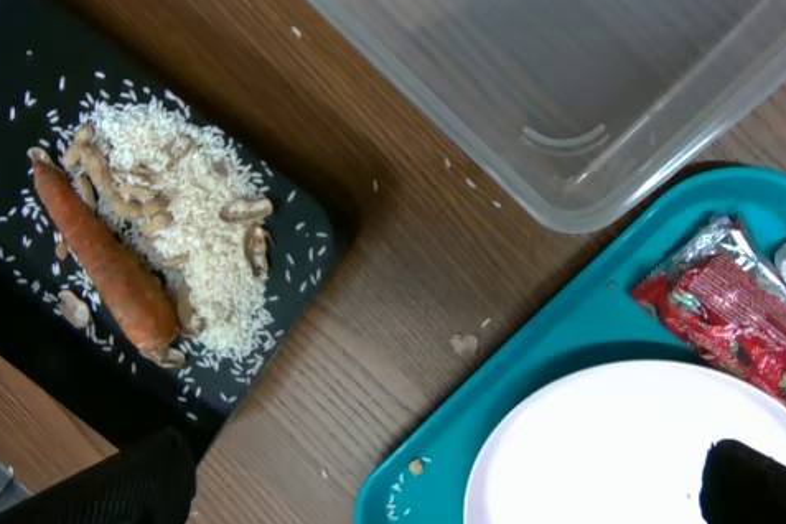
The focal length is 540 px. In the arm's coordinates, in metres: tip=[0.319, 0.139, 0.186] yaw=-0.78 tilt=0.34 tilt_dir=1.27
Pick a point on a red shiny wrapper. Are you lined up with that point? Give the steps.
Red shiny wrapper: pixel (732, 317)
Going straight down, the gripper lands at: (507, 278)
Offset right in the picture ≈ 0.101 m
Offset up in the picture ≈ -0.008 m
Picture right, in the arm's axes = (cos(yaw), sin(yaw)) = (cos(-0.78), sin(-0.78)) = (0.711, -0.703)
Picture up, in the arm's axes = (-sin(yaw), cos(yaw)) = (0.703, 0.711)
Move = offset right × picture right + offset up × picture up = 0.101 × (0.711, -0.703) + (-0.008) × (0.703, 0.711) = (0.066, -0.077) m
New position = tip + move = (0.319, 0.139) + (0.066, -0.077) = (0.385, 0.062) m
Distance to move = √(0.066² + (-0.077)²) = 0.101 m
Lined up (within 0.02 m)? 0.101 ≥ 0.02, so no
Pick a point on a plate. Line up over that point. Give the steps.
Plate: pixel (589, 467)
Going straight down, the gripper lands at: (507, 278)
Offset right in the picture ≈ 0.046 m
Offset up in the picture ≈ -0.099 m
Picture right, in the arm's axes = (cos(yaw), sin(yaw)) = (cos(-0.78), sin(-0.78)) = (0.711, -0.703)
Picture up, in the arm's axes = (-sin(yaw), cos(yaw)) = (0.703, 0.711)
Move = offset right × picture right + offset up × picture up = 0.046 × (0.711, -0.703) + (-0.099) × (0.703, 0.711) = (-0.037, -0.103) m
New position = tip + move = (0.319, 0.139) + (-0.037, -0.103) = (0.282, 0.036) m
Distance to move = √((-0.037)² + (-0.103)²) = 0.109 m
Already lined up (within 0.02 m)? 0.109 ≥ 0.02, so no
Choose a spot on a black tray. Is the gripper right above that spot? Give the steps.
Black tray: pixel (37, 46)
Going straight down, the gripper lands at: (507, 278)
Offset right in the picture ≈ -0.269 m
Offset up in the picture ≈ 0.125 m
Picture right, in the arm's axes = (cos(yaw), sin(yaw)) = (cos(-0.78), sin(-0.78)) = (0.711, -0.703)
Picture up, in the arm's axes = (-sin(yaw), cos(yaw)) = (0.703, 0.711)
Move = offset right × picture right + offset up × picture up = -0.269 × (0.711, -0.703) + 0.125 × (0.703, 0.711) = (-0.103, 0.278) m
New position = tip + move = (0.319, 0.139) + (-0.103, 0.278) = (0.216, 0.417) m
Distance to move = √((-0.103)² + 0.278²) = 0.296 m
Lined up (within 0.02 m)? 0.296 ≥ 0.02, so no
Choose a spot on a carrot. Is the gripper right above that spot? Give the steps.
Carrot: pixel (135, 297)
Going straight down, the gripper lands at: (507, 278)
Offset right in the picture ≈ -0.198 m
Offset up in the picture ≈ -0.013 m
Picture right, in the arm's axes = (cos(yaw), sin(yaw)) = (cos(-0.78), sin(-0.78)) = (0.711, -0.703)
Picture up, in the arm's axes = (-sin(yaw), cos(yaw)) = (0.703, 0.711)
Move = offset right × picture right + offset up × picture up = -0.198 × (0.711, -0.703) + (-0.013) × (0.703, 0.711) = (-0.150, 0.130) m
New position = tip + move = (0.319, 0.139) + (-0.150, 0.130) = (0.169, 0.269) m
Distance to move = √((-0.150)² + 0.130²) = 0.198 m
Lined up (within 0.02 m)? 0.198 ≥ 0.02, so no
